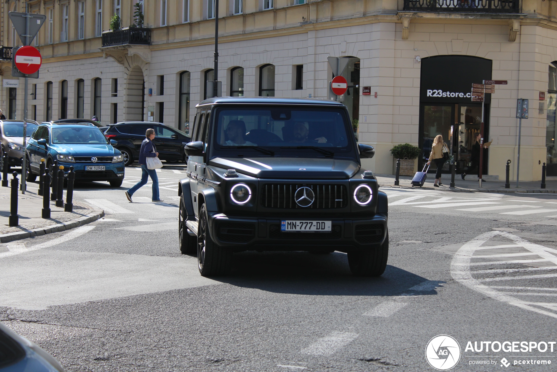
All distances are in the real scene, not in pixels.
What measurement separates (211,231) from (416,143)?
1988cm

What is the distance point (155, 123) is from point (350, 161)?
68.3ft

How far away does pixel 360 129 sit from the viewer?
26.3 metres

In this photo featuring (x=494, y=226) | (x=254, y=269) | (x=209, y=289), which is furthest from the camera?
(x=494, y=226)

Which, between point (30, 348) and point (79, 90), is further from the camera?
point (79, 90)

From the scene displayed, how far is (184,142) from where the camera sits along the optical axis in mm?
27344

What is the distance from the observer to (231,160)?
294 inches

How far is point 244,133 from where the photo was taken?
7832 millimetres

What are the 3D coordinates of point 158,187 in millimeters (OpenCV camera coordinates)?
(-2987, 38, 17469)

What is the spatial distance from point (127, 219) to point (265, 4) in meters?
20.2

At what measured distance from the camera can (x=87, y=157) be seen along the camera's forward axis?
58.9 ft

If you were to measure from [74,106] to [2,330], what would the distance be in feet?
148

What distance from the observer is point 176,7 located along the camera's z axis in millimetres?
35594

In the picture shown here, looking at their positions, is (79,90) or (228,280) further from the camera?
(79,90)

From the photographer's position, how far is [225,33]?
3250 centimetres

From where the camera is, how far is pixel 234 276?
7.29 m

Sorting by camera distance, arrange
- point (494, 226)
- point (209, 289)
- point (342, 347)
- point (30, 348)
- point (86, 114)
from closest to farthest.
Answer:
1. point (30, 348)
2. point (342, 347)
3. point (209, 289)
4. point (494, 226)
5. point (86, 114)

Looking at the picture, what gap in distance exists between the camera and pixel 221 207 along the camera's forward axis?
6859 millimetres

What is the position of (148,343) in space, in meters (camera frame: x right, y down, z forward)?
(-0.88, 1.06, 4.72)

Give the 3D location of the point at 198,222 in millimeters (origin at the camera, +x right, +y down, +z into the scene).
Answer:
(-870, 390, 7594)

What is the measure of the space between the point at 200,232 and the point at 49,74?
4353cm

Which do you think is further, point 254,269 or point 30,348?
point 254,269

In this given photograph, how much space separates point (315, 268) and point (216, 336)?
3147mm
